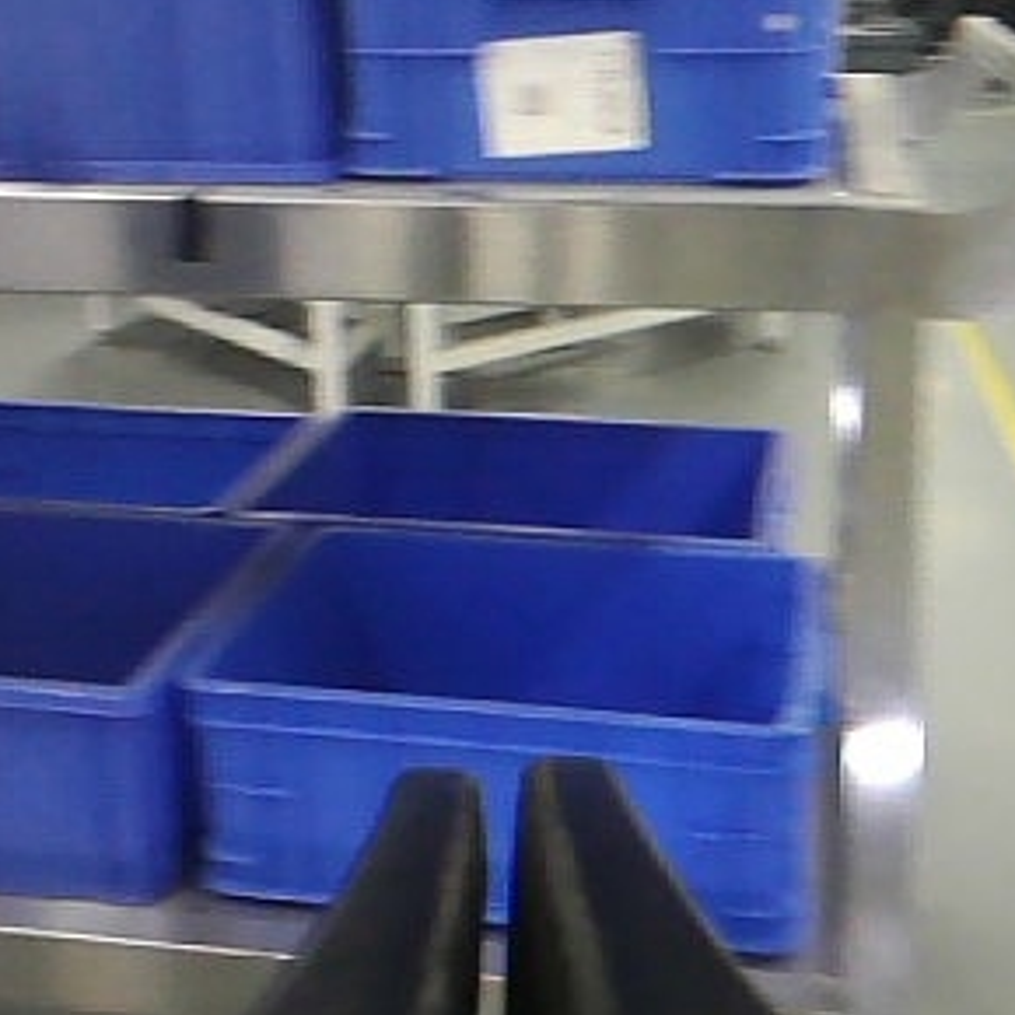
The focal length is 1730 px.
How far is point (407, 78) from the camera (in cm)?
108.5
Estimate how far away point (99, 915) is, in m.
1.140
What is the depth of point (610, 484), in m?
1.586
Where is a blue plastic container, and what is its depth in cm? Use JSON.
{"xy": [400, 649], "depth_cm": 140.9}
